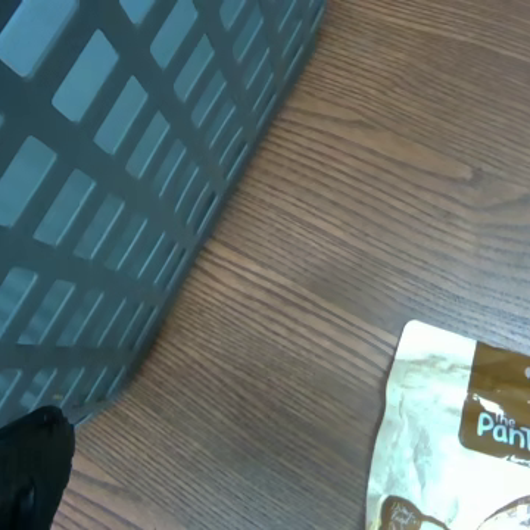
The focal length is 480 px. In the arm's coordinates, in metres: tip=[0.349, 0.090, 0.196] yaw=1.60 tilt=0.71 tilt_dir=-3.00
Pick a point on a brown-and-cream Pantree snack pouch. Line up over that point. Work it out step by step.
Brown-and-cream Pantree snack pouch: at (489, 405)
Where the gripper would land: (347, 404)
Gap right in the image ≈ 0.079 m
Gap up in the image ≈ 0.001 m
Image right, in the arm's axes = (cos(yaw), sin(yaw)) = (cos(1.60), sin(1.60)) = (-0.029, 1.000)
Image up, in the arm's axes = (-sin(yaw), cos(yaw)) = (-1.000, -0.029)
Move = gap right · image right + gap up · image up = 0.079 · (-0.029, 1.000) + 0.001 · (-1.000, -0.029) = (-0.003, 0.079) m
Target = tip + move = (0.349, 0.090) + (-0.003, 0.079) = (0.346, 0.169) m
Distance to move = √((-0.003)² + 0.079²) = 0.079 m
Already lined up (within 0.02 m)? 0.079 ≥ 0.02, so no
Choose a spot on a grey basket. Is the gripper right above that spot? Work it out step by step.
Grey basket: at (58, 118)
Where the gripper would land: (347, 404)
Gap right in the image ≈ -0.078 m
Gap up in the image ≈ 0.085 m
Image right, in the arm's axes = (cos(yaw), sin(yaw)) = (cos(1.60), sin(1.60)) = (-0.029, 1.000)
Image up, in the arm's axes = (-sin(yaw), cos(yaw)) = (-1.000, -0.029)
Move = gap right · image right + gap up · image up = -0.078 · (-0.029, 1.000) + 0.085 · (-1.000, -0.029) = (-0.083, -0.080) m
Target = tip + move = (0.349, 0.090) + (-0.083, -0.080) = (0.266, 0.010) m
Distance to move = √((-0.083)² + (-0.080)²) = 0.115 m
Lined up (within 0.02 m)? 0.115 ≥ 0.02, so no
